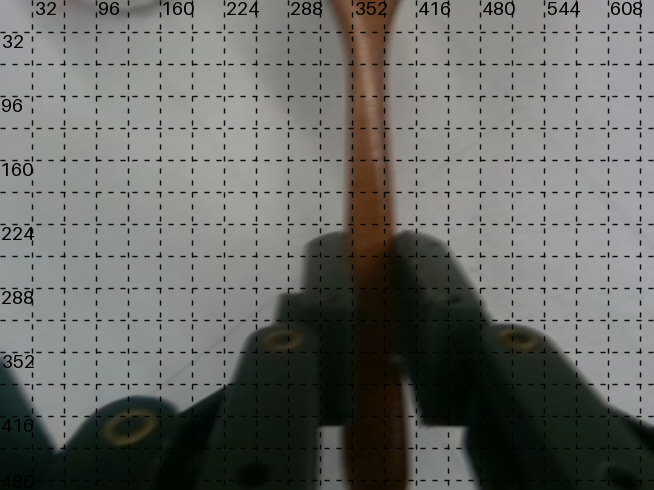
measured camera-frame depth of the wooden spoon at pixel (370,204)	10.0 centimetres.
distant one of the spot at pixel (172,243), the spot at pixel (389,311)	The spot at pixel (172,243).
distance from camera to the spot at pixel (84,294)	16.1 centimetres.
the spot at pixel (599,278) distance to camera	14.2 centimetres.
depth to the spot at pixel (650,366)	13.7 centimetres.
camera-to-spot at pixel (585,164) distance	14.8 centimetres.
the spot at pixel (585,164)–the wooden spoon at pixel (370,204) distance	9.2 centimetres.
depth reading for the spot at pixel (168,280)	15.9 centimetres.
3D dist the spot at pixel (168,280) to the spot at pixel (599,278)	14.6 centimetres.
